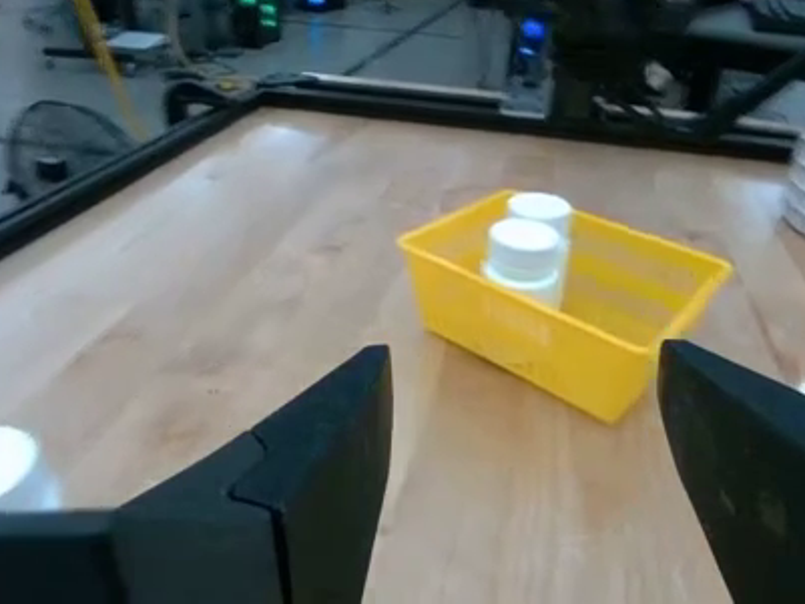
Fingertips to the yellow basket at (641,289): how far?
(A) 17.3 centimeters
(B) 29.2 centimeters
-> (B) 29.2 centimeters
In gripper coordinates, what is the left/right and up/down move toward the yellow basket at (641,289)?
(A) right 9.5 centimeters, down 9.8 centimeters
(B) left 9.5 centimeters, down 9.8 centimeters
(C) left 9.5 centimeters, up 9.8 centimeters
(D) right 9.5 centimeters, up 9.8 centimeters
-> (A) right 9.5 centimeters, down 9.8 centimeters
